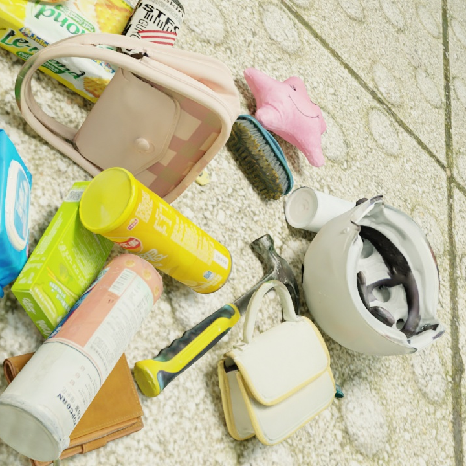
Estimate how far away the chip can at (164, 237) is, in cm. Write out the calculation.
Edges: (85, 189), (230, 271)
Real span across the line of sight ≈ 18.9 cm
Span in pixels = √((230 − 85)² + (271 − 189)²) = 167 px
Focal length ≈ 590 px
Depth = focal length × real span / span in pixels = 590 × 18.9 / 167 = 66.8 cm
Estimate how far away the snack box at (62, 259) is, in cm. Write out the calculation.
Edges: (89, 182), (17, 300)
Real span across the line of sight ≈ 14.5 cm
Span in pixels = √((89 − 17)² + (300 − 182)²) = 138 px
Depth = focal length × real span / span in pixels = 590 × 14.5 / 138 = 62.0 cm
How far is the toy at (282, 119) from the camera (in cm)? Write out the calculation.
Edges: (246, 69), (323, 164)
Real span across the line of sight ≈ 20.8 cm
Span in pixels = √((323 − 246)² + (164 − 69)²) = 122 px
Depth = focal length × real span / span in pixels = 590 × 20.8 / 122 = 100.6 cm
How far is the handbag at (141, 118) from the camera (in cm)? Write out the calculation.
Edges: (19, 72), (225, 143)
Real span across the line of sight ≈ 24.7 cm
Span in pixels = √((225 − 19)² + (143 − 72)²) = 218 px
Depth = focal length × real span / span in pixels = 590 × 24.7 / 218 = 66.8 cm
